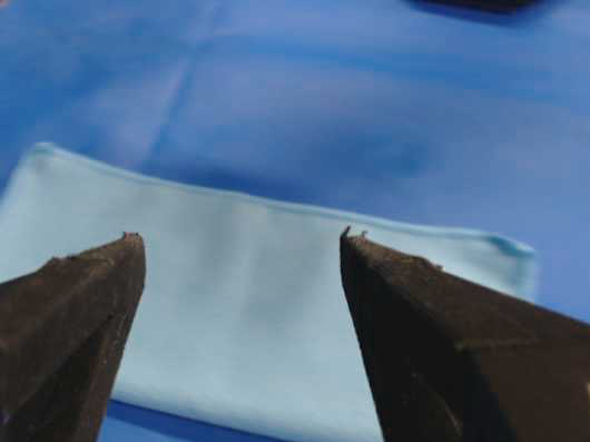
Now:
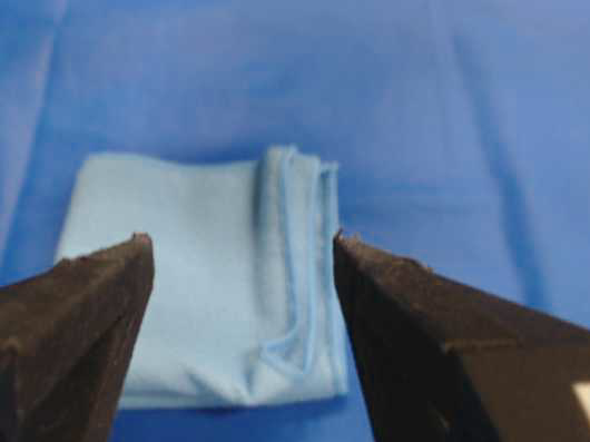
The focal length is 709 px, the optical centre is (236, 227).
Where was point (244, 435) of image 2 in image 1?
out of view
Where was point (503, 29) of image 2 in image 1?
out of view
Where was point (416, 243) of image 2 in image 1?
hidden
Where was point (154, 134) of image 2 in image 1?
[273, 175]
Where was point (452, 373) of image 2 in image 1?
on the gripper
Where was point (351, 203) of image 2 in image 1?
hidden
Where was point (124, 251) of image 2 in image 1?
on the gripper
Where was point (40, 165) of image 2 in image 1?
[156, 178]
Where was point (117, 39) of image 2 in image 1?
[249, 77]
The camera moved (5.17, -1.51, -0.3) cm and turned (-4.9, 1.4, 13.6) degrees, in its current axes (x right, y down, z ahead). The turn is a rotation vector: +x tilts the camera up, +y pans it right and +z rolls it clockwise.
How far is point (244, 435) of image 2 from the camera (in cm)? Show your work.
In image 1: out of view, so can't triangulate
Depth by eye ≈ 32.2 cm
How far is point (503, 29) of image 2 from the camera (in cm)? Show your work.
In image 1: out of view, so can't triangulate
Depth by eye ≈ 45.1 cm
